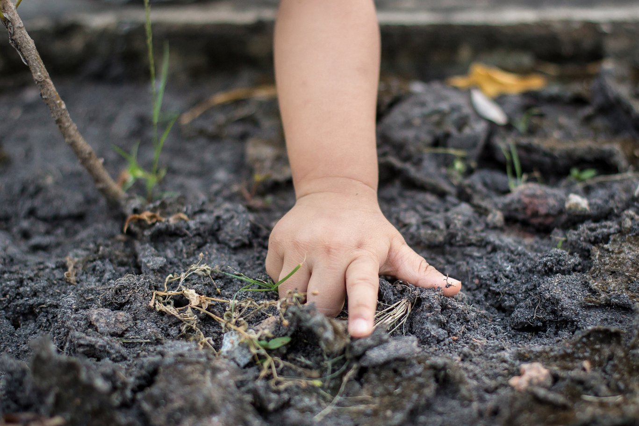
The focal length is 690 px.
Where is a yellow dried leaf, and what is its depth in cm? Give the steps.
Pixel: (497, 81)
Edge pixels: (447, 79), (546, 83)
Span in the image = sqrt((546 - 447)**2 + (83 - 79)**2) = 99 px
Real span ~ 7.3 cm
Depth = focal length * real span / span in the image = 690 * 7.3 / 99 = 50.9 cm
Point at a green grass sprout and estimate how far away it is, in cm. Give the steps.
Pixel: (261, 282)
Edge pixels: (219, 272), (299, 269)
Span in the image = sqrt((299 - 219)**2 + (272 - 269)**2) = 80 px
Real span ~ 3.9 cm
Depth = focal length * real span / span in the image = 690 * 3.9 / 80 = 33.6 cm
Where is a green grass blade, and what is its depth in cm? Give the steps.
Pixel: (161, 85)
Edge pixels: (154, 125), (168, 43)
Span in the image = sqrt((168 - 154)**2 + (125 - 43)**2) = 83 px
Real span ~ 4.9 cm
Depth = focal length * real span / span in the image = 690 * 4.9 / 83 = 40.7 cm
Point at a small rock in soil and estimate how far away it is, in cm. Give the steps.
Pixel: (534, 205)
Edge pixels: (500, 204), (563, 206)
Span in the image = sqrt((563 - 500)**2 + (206 - 204)**2) = 63 px
Real span ~ 3.5 cm
Depth = focal length * real span / span in the image = 690 * 3.5 / 63 = 38.3 cm
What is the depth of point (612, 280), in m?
0.334
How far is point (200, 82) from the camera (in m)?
0.562
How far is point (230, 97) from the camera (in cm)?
52.2
